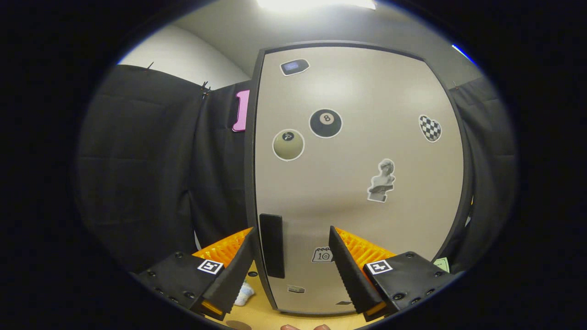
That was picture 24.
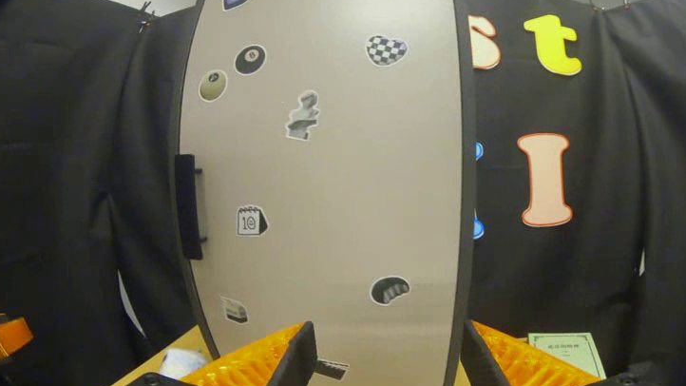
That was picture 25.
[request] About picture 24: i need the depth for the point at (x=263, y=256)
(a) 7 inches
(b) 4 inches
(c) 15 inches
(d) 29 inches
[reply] (a)
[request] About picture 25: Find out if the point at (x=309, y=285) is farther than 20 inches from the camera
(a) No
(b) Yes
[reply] (a)
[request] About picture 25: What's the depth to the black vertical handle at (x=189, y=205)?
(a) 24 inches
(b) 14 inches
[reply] (b)
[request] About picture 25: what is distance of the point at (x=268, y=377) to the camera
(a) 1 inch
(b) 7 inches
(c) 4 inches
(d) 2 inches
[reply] (c)
